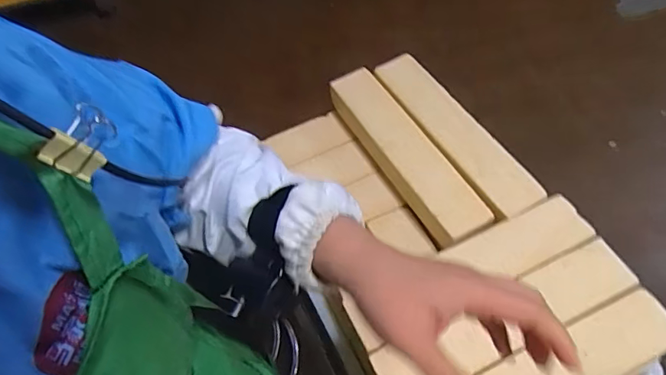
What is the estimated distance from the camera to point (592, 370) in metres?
0.602

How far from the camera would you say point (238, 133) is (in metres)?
0.459

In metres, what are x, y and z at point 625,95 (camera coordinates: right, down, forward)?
(1.179, -0.372, 2.023)

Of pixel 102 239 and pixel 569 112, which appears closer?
pixel 102 239

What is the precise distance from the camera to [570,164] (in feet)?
7.178

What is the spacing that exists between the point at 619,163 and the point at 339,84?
1.703 m

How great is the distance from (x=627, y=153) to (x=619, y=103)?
0.209m

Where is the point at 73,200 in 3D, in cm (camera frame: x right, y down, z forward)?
(-12.4, 0.6, 24.0)

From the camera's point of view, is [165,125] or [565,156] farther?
[565,156]

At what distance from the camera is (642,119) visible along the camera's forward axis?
201.6 centimetres

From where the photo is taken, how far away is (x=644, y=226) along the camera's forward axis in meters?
1.801

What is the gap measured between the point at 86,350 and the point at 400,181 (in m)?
0.604

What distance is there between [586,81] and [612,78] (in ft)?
0.316

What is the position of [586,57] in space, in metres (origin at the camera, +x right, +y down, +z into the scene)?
(1.038, -0.531, 2.049)

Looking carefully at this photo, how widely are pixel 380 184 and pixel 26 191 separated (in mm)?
630

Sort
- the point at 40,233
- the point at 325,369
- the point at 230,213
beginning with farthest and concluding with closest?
the point at 325,369 > the point at 230,213 > the point at 40,233

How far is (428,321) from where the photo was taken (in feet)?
1.014

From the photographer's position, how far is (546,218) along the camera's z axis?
70.6 cm

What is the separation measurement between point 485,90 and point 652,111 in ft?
2.182

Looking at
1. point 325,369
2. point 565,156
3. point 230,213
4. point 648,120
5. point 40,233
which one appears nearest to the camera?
point 40,233

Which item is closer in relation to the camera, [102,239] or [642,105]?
[102,239]

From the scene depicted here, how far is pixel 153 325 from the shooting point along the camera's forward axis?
29.5 centimetres

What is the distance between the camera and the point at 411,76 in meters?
0.881
